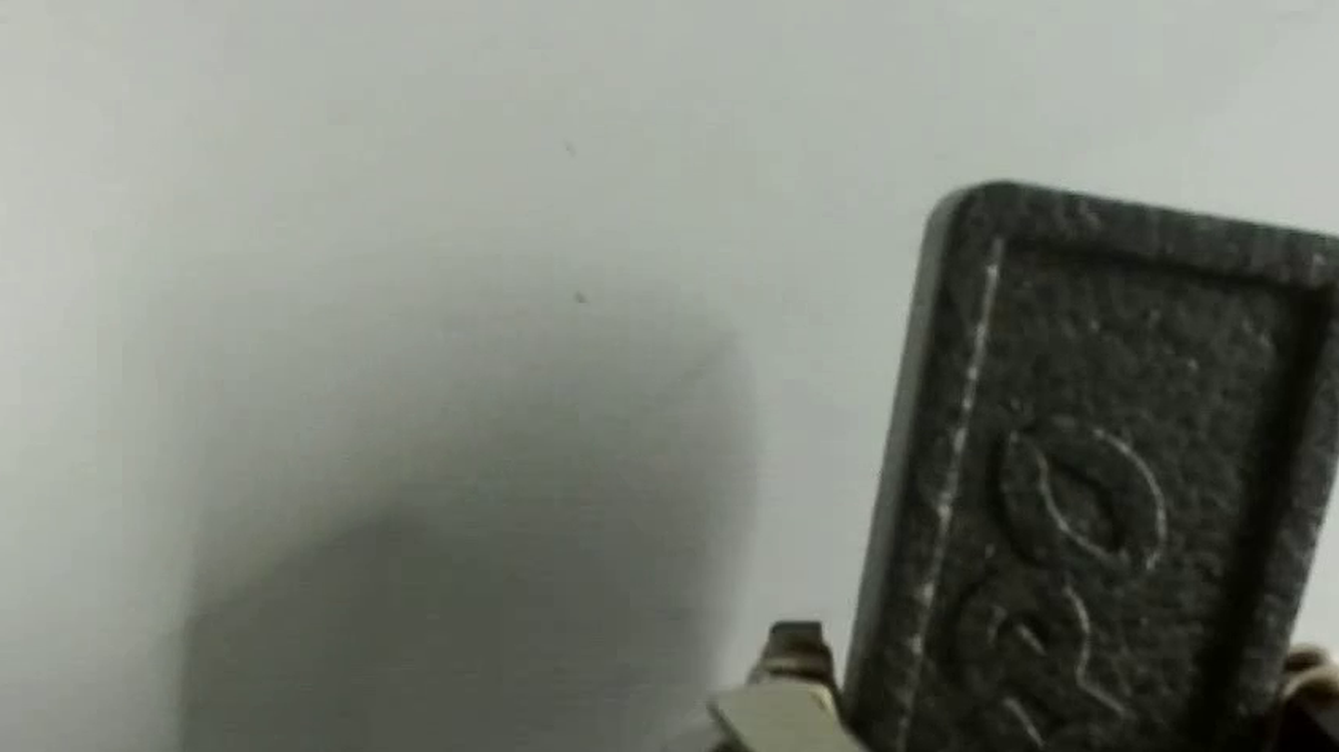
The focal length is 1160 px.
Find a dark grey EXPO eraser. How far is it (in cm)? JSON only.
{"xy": [1135, 338], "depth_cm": 12.8}
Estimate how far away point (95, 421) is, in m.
0.189
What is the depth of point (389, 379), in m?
0.189
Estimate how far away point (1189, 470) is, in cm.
13.0
